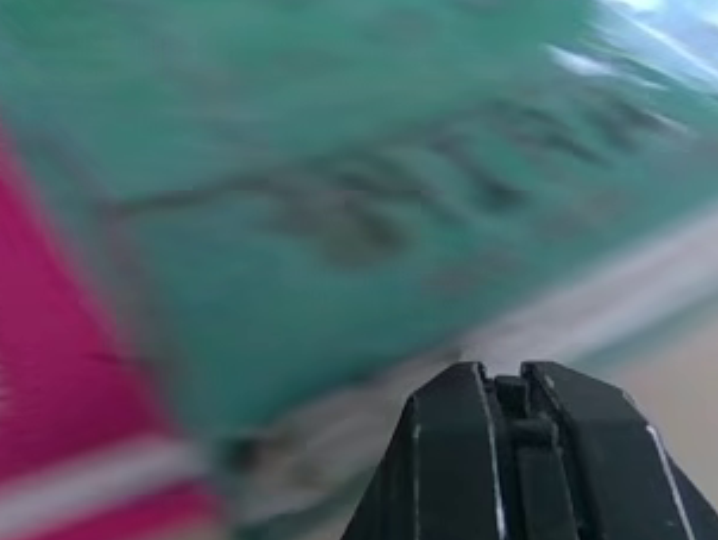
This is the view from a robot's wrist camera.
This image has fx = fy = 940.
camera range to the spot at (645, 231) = 11 centimetres.
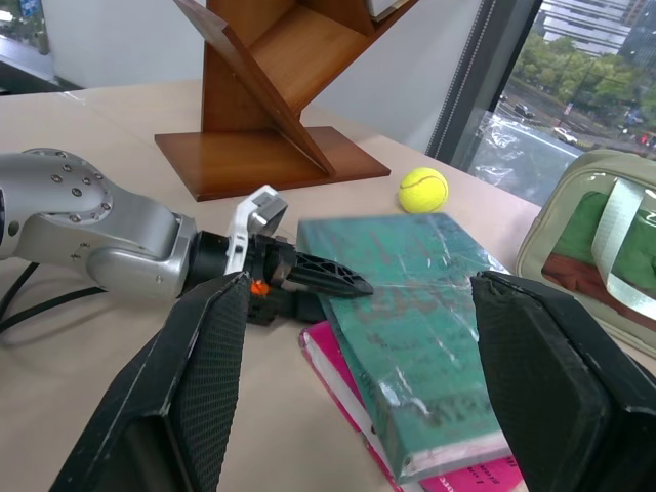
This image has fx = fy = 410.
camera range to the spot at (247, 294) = 10 centimetres.
